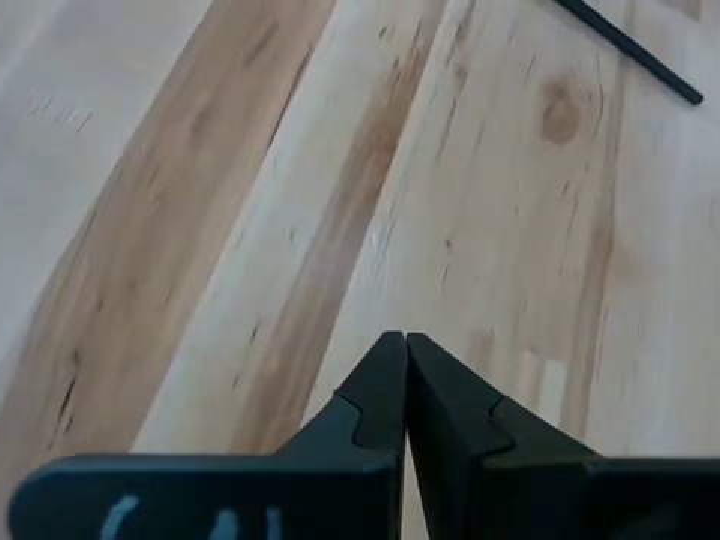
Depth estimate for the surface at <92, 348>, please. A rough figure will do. 14 cm
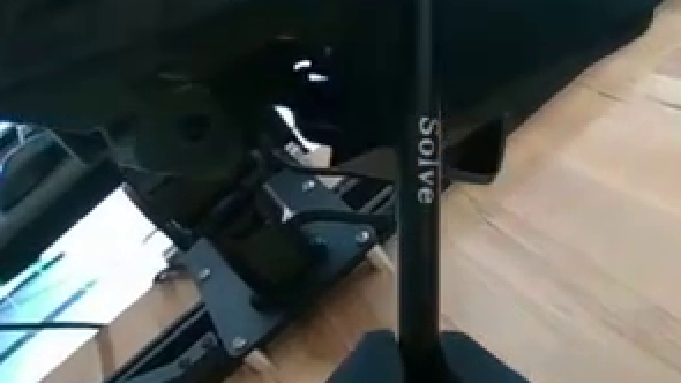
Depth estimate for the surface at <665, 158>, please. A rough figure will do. 43 cm
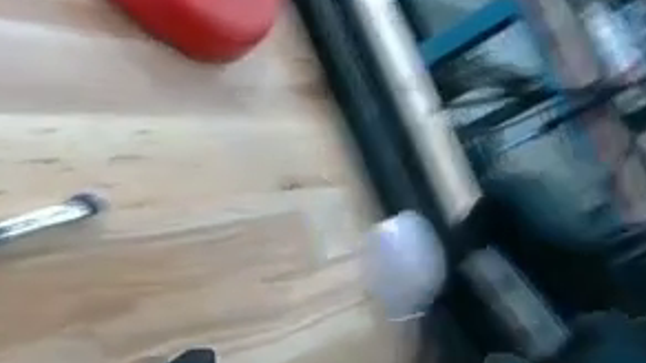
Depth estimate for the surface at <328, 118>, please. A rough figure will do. 49 cm
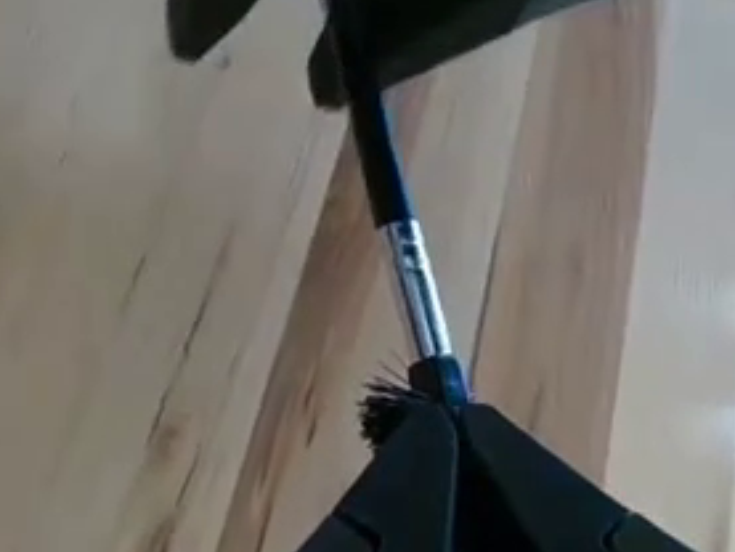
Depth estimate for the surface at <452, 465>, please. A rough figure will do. 9 cm
